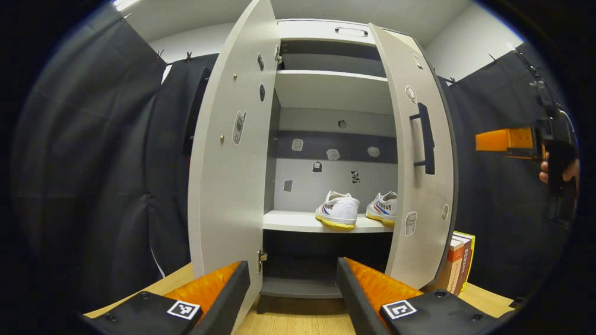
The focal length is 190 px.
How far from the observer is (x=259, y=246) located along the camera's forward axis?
0.384 metres

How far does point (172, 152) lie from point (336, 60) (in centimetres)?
94.2

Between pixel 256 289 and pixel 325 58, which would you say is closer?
pixel 256 289

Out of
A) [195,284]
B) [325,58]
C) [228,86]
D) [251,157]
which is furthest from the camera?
[325,58]

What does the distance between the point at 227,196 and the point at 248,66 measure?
239 mm

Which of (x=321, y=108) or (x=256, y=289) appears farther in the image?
(x=321, y=108)

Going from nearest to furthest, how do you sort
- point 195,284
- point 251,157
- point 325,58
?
point 195,284 < point 251,157 < point 325,58

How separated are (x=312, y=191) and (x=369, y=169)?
0.245 m

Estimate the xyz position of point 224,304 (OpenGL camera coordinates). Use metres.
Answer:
(-0.041, -0.086, -0.073)

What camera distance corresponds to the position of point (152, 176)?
0.771 metres

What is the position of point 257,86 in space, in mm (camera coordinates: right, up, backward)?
(-77, 177, -329)

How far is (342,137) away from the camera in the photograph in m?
0.720

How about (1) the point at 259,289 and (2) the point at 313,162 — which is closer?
(1) the point at 259,289

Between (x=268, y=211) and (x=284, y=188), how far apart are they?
0.145 meters

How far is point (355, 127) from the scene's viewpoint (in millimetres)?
721

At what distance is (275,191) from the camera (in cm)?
71.3

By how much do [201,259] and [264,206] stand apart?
383 mm

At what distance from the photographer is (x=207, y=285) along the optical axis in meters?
0.090

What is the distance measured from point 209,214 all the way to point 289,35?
647 mm

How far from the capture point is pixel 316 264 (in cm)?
54.1

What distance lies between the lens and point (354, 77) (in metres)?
0.483

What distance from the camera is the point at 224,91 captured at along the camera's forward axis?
198mm

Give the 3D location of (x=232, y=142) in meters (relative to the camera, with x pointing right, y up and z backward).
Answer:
(-0.087, 0.039, -0.239)
